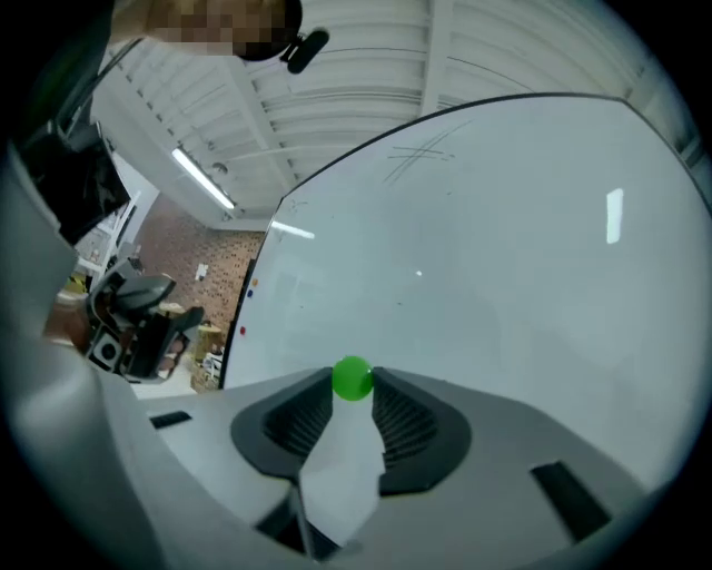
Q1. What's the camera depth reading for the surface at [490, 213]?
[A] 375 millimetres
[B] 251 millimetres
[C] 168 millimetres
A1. C

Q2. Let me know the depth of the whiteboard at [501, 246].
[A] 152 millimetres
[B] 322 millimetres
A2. A

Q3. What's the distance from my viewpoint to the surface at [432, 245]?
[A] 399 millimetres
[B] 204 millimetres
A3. B

